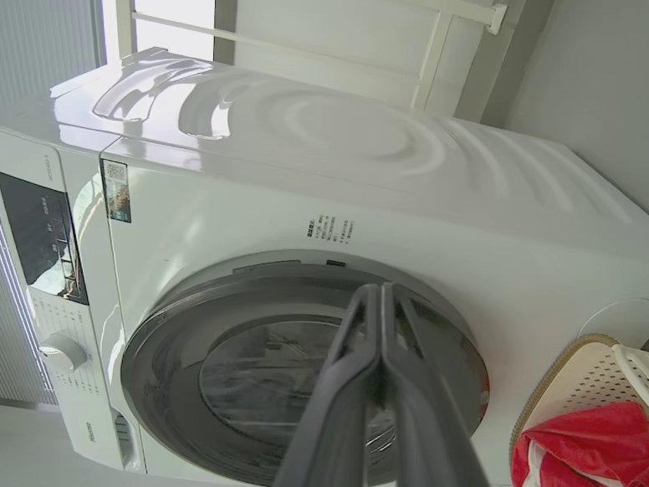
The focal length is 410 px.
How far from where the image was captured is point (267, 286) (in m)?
0.419

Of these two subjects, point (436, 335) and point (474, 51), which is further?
point (474, 51)

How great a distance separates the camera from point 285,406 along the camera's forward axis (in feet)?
2.099

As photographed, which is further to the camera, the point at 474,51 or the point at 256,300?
the point at 474,51

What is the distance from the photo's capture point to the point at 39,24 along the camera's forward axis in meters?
1.315

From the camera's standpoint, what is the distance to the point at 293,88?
2.297ft

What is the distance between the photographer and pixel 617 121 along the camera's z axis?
0.659 m

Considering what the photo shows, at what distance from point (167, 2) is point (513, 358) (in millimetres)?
1220

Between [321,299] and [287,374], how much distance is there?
0.216m

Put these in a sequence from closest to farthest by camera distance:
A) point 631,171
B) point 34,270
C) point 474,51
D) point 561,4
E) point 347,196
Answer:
1. point 347,196
2. point 34,270
3. point 631,171
4. point 561,4
5. point 474,51

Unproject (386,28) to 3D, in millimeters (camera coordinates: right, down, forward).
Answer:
(170, -597, 1101)

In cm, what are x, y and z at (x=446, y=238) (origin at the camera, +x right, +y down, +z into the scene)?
(12.8, -0.5, 42.4)

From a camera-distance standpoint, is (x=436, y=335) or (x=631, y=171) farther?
(x=631, y=171)

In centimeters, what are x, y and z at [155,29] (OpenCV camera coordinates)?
(-47.8, -60.4, 116.9)

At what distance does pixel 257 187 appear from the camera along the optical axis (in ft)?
1.343

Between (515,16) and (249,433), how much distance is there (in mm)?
1106

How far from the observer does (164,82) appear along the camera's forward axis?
23.72 inches

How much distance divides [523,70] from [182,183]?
0.978 m

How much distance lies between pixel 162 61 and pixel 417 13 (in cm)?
72.4

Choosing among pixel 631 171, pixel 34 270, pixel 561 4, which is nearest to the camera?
pixel 34 270

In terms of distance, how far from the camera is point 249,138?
49.4 centimetres

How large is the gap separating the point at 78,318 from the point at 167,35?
0.947m

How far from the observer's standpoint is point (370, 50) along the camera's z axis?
113.5 centimetres
